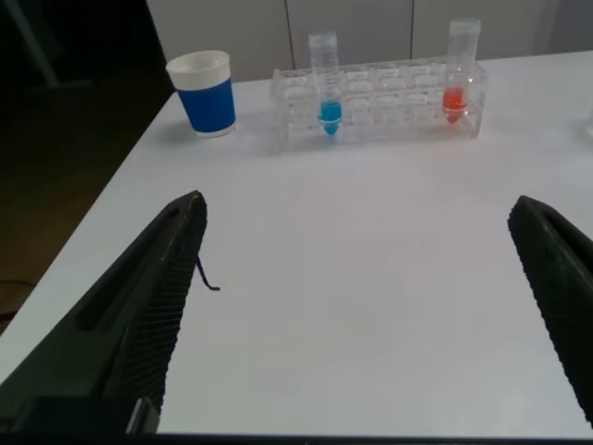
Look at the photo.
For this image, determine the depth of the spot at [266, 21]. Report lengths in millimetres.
1254
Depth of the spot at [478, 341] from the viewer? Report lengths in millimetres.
263
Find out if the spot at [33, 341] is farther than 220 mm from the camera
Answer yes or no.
Yes
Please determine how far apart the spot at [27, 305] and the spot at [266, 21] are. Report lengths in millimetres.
1156
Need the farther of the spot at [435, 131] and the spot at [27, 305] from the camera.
spot at [435, 131]
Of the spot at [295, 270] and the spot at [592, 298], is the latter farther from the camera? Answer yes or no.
No
